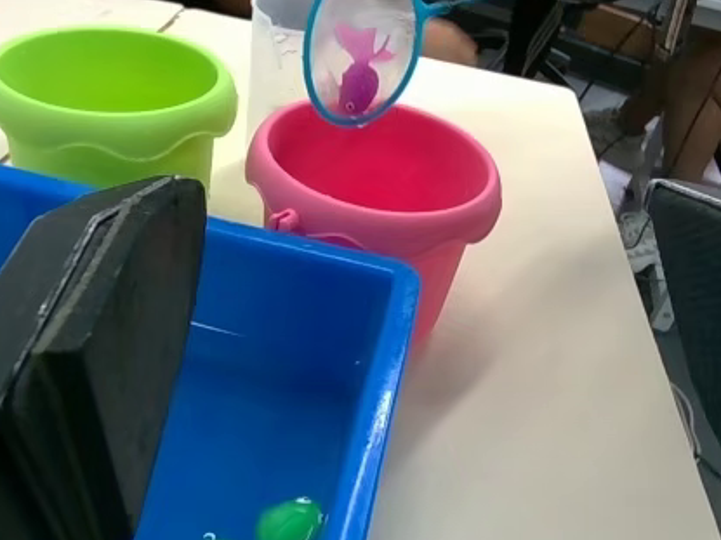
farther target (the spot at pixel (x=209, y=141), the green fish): The spot at pixel (x=209, y=141).
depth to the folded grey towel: Folded grey towel not visible.
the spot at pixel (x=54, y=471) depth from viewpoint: 2.5 inches.
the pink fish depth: 11.7 inches.
